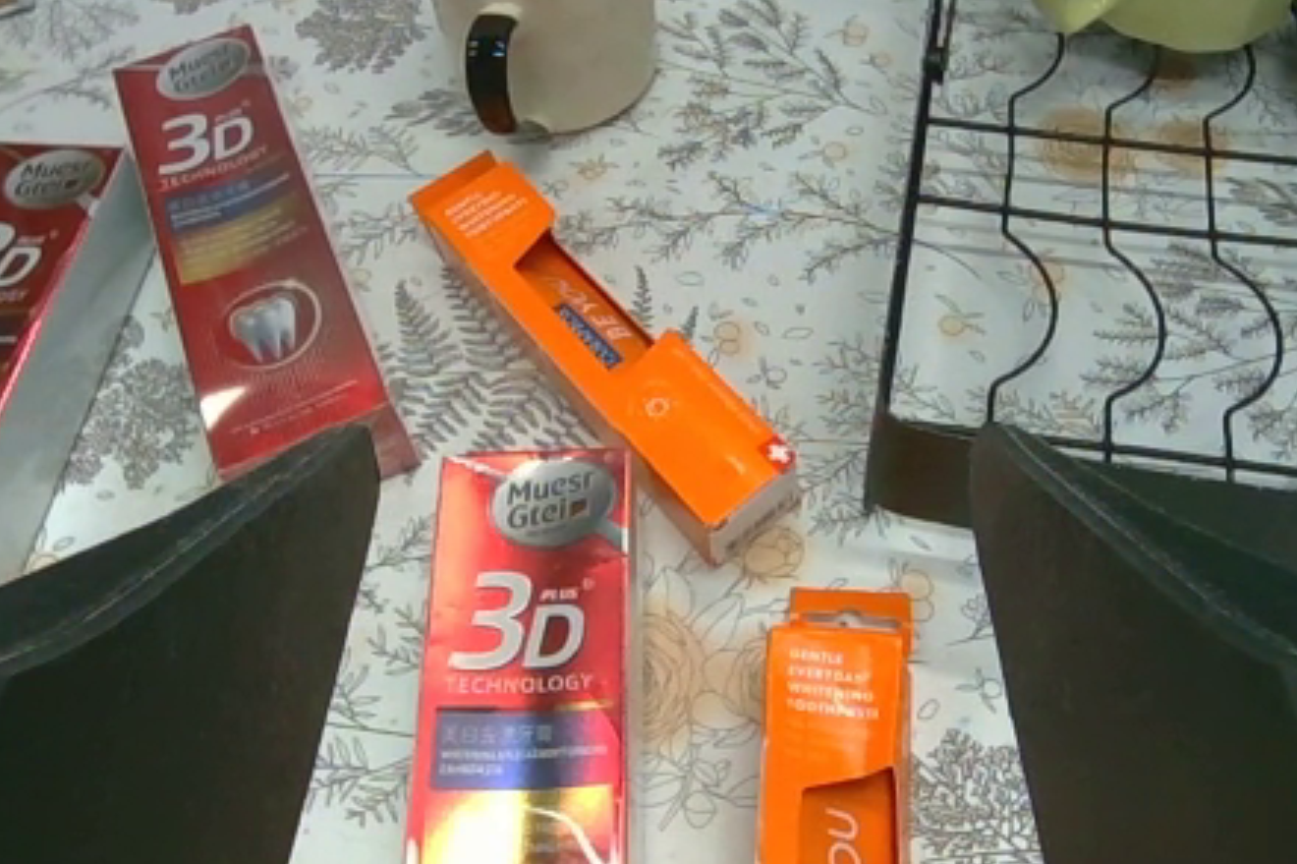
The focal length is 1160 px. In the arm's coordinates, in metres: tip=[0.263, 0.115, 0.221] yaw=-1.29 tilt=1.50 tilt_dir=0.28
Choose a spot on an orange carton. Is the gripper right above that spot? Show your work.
Orange carton: pixel (832, 806)
Where the gripper would land: (725, 821)
Error right in the picture ≈ 0.028 m
Error up in the picture ≈ -0.002 m
Picture right, in the arm's axes = (cos(yaw), sin(yaw)) = (cos(-1.29), sin(-1.29)) = (0.277, -0.961)
Picture up, in the arm's axes = (-sin(yaw), cos(yaw)) = (0.961, 0.277)
Move = error right × picture right + error up × picture up = 0.028 × (0.277, -0.961) + (-0.002) × (0.961, 0.277) = (0.006, -0.027) m
New position = tip + move = (0.263, 0.115) + (0.006, -0.027) = (0.269, 0.088) m
Length of the move = √(0.006² + (-0.027)²) = 0.028 m
Lined up (within 0.02 m)? 0.028 ≥ 0.02, so no
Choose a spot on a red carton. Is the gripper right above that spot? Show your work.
Red carton: pixel (275, 337)
Where the gripper would land: (725, 821)
Error right in the picture ≈ -0.140 m
Error up in the picture ≈ 0.137 m
Picture right, in the arm's axes = (cos(yaw), sin(yaw)) = (cos(-1.29), sin(-1.29)) = (0.277, -0.961)
Picture up, in the arm's axes = (-sin(yaw), cos(yaw)) = (0.961, 0.277)
Move = error right × picture right + error up × picture up = -0.140 × (0.277, -0.961) + 0.137 × (0.961, 0.277) = (0.093, 0.172) m
New position = tip + move = (0.263, 0.115) + (0.093, 0.172) = (0.356, 0.287) m
Length of the move = √(0.093² + 0.172²) = 0.196 m
Lined up (within 0.02 m)? 0.196 ≥ 0.02, so no
